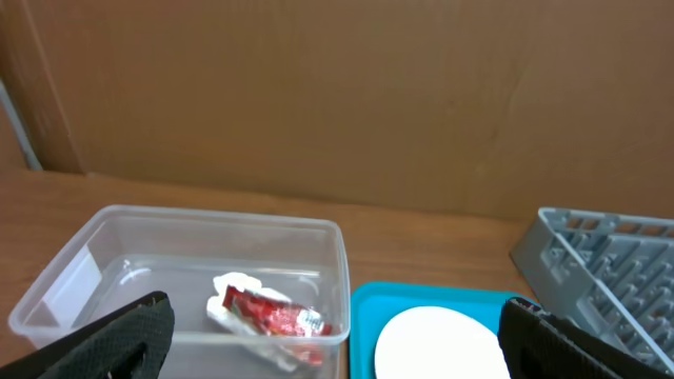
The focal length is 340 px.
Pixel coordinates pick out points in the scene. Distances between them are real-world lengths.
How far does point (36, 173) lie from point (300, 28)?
574 millimetres

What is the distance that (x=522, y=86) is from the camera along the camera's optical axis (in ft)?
1.90

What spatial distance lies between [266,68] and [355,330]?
427 mm

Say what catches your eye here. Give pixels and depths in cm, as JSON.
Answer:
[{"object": "tub", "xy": [63, 284], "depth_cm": 36.6}, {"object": "cardboard wall", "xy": [315, 95], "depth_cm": 58.9}]

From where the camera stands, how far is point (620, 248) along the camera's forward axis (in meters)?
0.63

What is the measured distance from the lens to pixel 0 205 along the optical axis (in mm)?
561

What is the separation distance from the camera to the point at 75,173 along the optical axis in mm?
699

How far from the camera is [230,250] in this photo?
0.49 m

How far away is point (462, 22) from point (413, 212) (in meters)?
0.36

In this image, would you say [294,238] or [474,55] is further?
[474,55]

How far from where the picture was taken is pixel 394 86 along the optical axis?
57.8 centimetres

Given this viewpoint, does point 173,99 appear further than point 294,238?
Yes

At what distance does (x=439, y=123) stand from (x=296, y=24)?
29.5 cm

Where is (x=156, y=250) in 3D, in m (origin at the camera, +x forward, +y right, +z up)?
(0.482, -0.258, -0.084)

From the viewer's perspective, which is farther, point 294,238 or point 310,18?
point 310,18

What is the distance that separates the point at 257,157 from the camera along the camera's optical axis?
0.66 metres

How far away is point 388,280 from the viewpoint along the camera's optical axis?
54.7 cm

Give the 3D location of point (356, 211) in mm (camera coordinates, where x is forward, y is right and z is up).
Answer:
(693, 36, -41)
